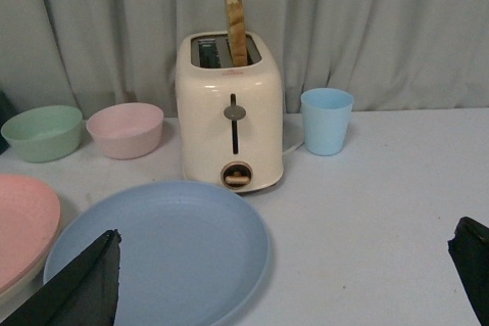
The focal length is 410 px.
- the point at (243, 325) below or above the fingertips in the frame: Below.
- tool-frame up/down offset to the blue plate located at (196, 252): 25.9 cm down.
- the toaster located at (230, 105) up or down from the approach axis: Down.
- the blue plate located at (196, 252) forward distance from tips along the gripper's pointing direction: 24.8 cm.
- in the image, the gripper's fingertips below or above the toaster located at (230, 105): Below.
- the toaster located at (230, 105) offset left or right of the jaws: 1.6 cm left.
